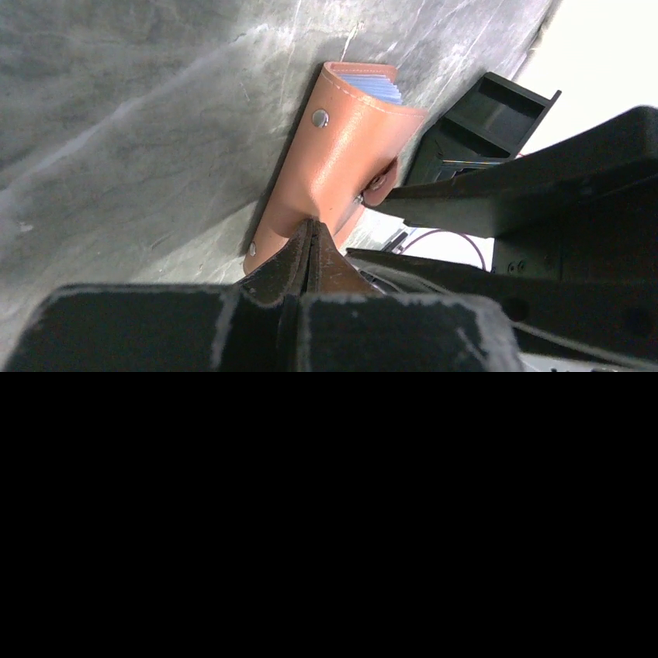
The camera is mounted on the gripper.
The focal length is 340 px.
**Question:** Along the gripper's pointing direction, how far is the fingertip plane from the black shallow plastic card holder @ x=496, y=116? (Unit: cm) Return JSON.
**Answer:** {"result_cm": 19.6}

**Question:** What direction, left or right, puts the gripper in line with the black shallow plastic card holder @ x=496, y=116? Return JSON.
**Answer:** {"result": "right"}

